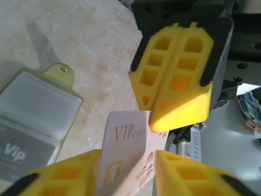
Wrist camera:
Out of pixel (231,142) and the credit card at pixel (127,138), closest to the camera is the credit card at pixel (127,138).
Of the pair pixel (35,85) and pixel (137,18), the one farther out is pixel (35,85).
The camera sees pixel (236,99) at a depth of 0.69 m.
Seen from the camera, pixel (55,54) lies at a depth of 0.29 m.
